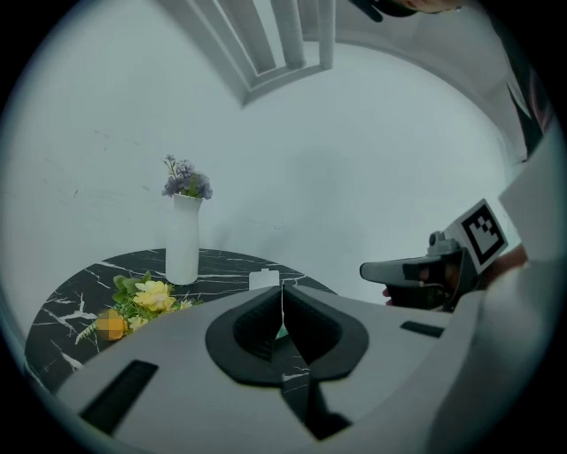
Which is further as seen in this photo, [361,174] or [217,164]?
[217,164]

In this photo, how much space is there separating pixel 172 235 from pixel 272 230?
0.44 m

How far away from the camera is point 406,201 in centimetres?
50.6

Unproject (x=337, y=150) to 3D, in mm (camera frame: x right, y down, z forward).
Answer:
(270, -365, 578)

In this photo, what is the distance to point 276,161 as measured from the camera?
64.9 centimetres

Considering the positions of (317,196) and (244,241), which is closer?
(317,196)

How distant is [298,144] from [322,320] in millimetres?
732

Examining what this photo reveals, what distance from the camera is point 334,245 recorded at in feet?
1.92

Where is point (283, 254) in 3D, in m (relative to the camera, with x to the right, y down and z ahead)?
(0.006, 0.148, 0.641)

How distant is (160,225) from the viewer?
433 millimetres

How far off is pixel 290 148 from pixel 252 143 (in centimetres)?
22.8

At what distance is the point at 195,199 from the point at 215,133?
0.53 metres

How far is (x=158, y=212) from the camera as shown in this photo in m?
0.41

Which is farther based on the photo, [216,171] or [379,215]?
[216,171]

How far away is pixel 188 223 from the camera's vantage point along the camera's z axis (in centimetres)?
30.3

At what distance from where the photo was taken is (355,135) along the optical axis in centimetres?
55.4

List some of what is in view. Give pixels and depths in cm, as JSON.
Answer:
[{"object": "raised lid", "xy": [264, 281], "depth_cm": 30.5}]

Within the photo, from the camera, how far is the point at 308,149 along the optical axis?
24.05 inches
